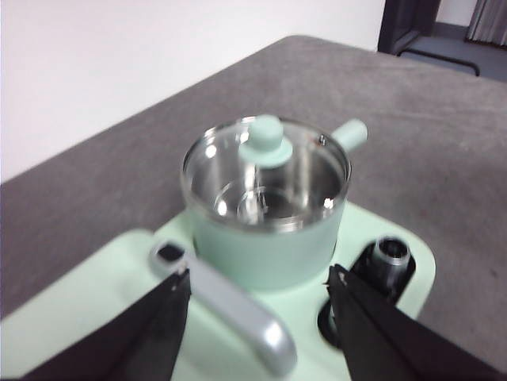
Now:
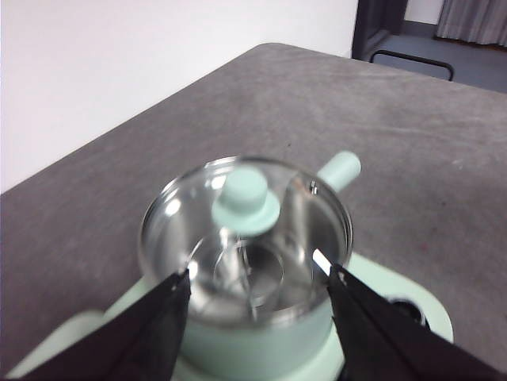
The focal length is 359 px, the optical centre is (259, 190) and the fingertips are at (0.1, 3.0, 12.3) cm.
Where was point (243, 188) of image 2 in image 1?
[264, 128]
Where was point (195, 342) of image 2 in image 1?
[219, 246]
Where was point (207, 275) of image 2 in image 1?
[232, 213]
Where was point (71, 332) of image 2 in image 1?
[126, 244]
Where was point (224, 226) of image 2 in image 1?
[247, 169]
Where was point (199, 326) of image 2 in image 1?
[223, 228]
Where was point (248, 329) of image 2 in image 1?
[260, 230]
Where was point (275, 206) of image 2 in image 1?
[288, 148]
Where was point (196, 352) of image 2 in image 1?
[219, 256]
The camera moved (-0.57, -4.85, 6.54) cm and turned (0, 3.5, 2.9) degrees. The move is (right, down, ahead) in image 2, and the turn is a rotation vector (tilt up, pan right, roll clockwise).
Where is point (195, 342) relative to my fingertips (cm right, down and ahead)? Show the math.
Same point in image 1: (219, 246)
Lens distortion: small
With the camera's turn undone = (219, 246) rotated by (0, -3.5, -2.9) degrees = (200, 249)
Disparity in y = 249 - 342 = -93 px
Pixels from centre = 249 - 190 = 59 px
Depth = (focal length * move down - pixels from centre * move ahead) / disparity = (359 * (-4.85) - 59 * 6.54) / (-93) = (-1741.15 - 385.86) / (-93) = -2127.01 / (-93) = 22.9 cm
Right of the camera = (x - centre x) * depth / focal length = (195 - 259) * 22.9 / 359 = -4.1 cm
Down from the camera = (y - centre y) * depth / focal length = (342 - 190) * 22.9 / 359 = 9.7 cm
Offset = (right, down, depth) - fingertips = (-4.1, 9.7, 22.9) - (0.1, 3.0, 12.3) = (-4.2, 6.7, 10.6) cm
Between the fingers? no
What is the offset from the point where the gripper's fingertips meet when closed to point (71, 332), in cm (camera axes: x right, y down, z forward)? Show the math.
Same point in image 1: (126, 244)
Lens distortion: small
With the camera's turn undone = (126, 244) rotated by (0, -3.5, -2.9) degrees = (103, 253)
Disparity in y = 253 - 332 = -79 px
Pixels from centre = 253 - 190 = 63 px
Depth = (focal length * move down - pixels from centre * move ahead) / disparity = (359 * (-4.85) - 63 * 6.54) / (-79) = (-1741.15 - 412.02) / (-79) = -2153.17 / (-79) = 27.3 cm
Right of the camera ~ -14.2 cm
Down from the camera ~ 10.7 cm
Offset = (right, down, depth) - fingertips = (-14.2, 10.7, 27.3) - (0.1, 3.0, 12.3) = (-14.3, 7.7, 15.0) cm
Between the fingers? no
